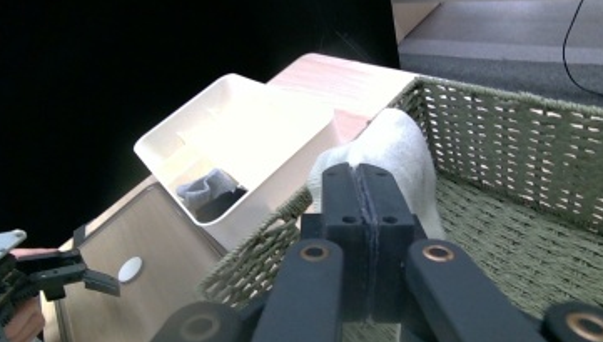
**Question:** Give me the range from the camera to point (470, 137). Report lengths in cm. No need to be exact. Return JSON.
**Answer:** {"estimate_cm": 32}

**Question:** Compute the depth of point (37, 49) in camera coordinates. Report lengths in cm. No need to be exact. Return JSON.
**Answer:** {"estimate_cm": 109}

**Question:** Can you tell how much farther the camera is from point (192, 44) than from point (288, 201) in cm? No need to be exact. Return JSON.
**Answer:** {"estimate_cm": 106}

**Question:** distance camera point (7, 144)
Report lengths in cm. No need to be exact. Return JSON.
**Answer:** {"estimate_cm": 113}

